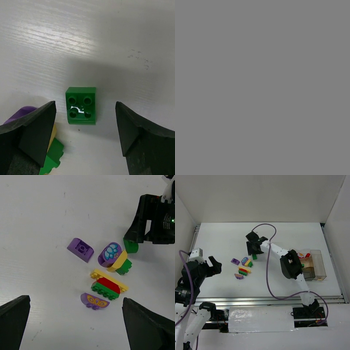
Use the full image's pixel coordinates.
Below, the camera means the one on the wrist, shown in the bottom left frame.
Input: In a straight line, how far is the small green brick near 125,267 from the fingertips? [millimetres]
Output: 305 mm
